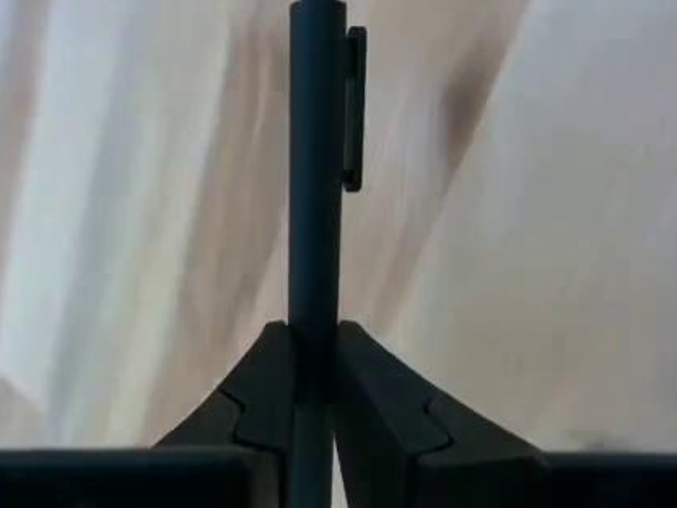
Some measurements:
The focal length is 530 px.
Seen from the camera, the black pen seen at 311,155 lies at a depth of 9 cm.
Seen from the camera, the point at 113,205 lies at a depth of 20 cm.
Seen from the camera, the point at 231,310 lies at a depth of 18 cm.
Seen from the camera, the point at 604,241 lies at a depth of 13 cm.
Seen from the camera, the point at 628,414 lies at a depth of 13 cm.
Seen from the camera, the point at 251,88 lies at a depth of 17 cm.
